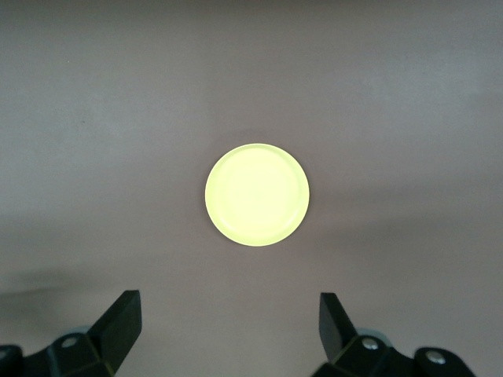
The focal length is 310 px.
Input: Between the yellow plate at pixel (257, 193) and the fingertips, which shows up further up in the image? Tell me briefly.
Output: In the image, the yellow plate at pixel (257, 193) appears further up.
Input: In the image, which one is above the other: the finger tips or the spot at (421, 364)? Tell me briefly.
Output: In the image, the finger tips are above the spot at (421, 364).
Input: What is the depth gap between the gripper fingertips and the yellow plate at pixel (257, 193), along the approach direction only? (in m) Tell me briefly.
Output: Something like 0.388 meters.
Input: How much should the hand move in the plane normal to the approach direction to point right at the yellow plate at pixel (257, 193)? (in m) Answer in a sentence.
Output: Move the gripper 0.021 meters to the right and 0.008 meters up.
